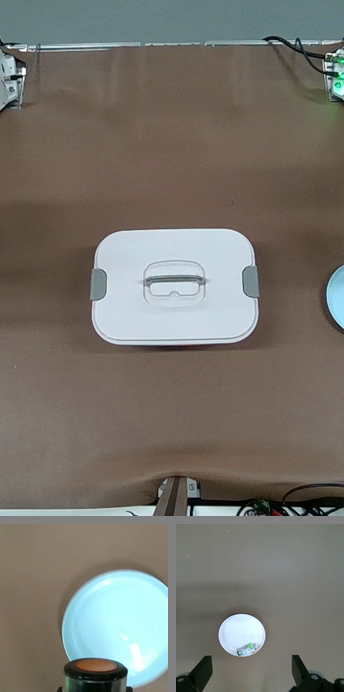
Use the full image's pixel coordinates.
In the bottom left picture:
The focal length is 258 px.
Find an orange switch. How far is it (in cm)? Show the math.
Location: (93, 686)
Edges: (65, 679), (126, 682)
Size in the image = √((126 − 65)² + (682 − 679)²) = 61 px
Real size ≈ 3.4 cm
Depth = focal length × real size / size in the image = 258 × 3.4 / 61 = 14.4 cm
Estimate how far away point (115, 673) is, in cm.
14.3
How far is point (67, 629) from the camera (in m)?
0.385
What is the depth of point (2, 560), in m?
0.360
